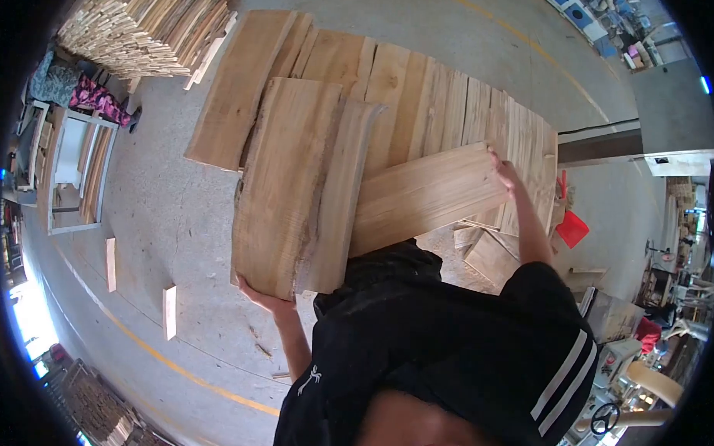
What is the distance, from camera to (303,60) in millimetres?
533

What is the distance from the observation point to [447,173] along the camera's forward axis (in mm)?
552

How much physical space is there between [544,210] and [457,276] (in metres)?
0.89

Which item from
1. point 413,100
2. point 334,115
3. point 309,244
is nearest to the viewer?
point 334,115

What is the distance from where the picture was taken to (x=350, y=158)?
1.716 ft

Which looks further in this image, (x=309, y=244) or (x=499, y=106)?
(x=499, y=106)

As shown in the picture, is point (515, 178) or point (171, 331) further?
point (171, 331)

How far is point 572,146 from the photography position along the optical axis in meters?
1.01

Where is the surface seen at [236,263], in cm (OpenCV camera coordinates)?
(-26.6, 9.1, 46.7)

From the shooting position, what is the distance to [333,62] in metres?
0.54

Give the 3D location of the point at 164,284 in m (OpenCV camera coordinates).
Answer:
(-1.568, 0.514, 1.403)

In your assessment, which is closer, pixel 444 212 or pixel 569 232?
pixel 444 212

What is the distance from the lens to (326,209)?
0.53m

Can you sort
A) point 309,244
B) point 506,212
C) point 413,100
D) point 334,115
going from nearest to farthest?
point 334,115 < point 309,244 < point 413,100 < point 506,212

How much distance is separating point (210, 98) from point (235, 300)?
1.39m

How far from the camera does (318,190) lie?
1.675ft

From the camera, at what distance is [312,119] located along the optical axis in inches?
17.46

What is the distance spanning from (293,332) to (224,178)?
122.1 centimetres

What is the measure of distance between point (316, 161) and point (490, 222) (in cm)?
56.0

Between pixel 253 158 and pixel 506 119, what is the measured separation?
770 mm

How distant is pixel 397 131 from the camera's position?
58.4 cm

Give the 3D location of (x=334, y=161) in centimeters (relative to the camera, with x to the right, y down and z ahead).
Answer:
(-5.2, -14.0, 52.3)

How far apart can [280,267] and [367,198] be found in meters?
0.25
